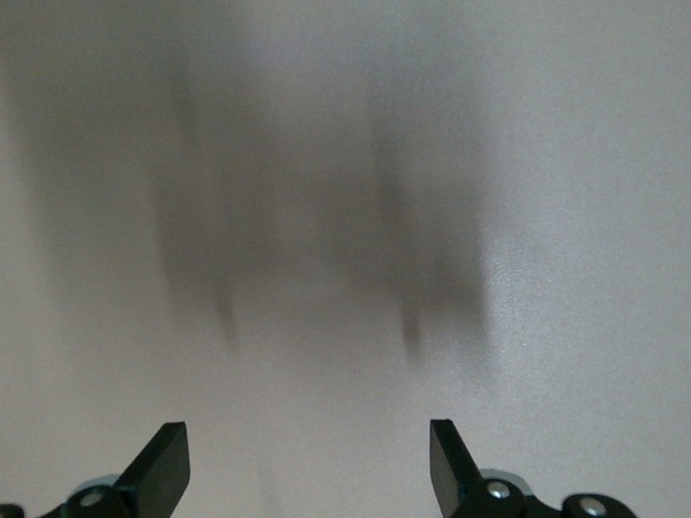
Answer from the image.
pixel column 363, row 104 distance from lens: 19 cm
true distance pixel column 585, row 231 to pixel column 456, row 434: 10 cm
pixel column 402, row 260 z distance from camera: 19 cm
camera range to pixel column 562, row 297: 18 cm
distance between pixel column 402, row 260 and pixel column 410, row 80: 7 cm
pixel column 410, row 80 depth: 18 cm
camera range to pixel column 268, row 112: 20 cm
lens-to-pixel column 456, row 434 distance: 14 cm
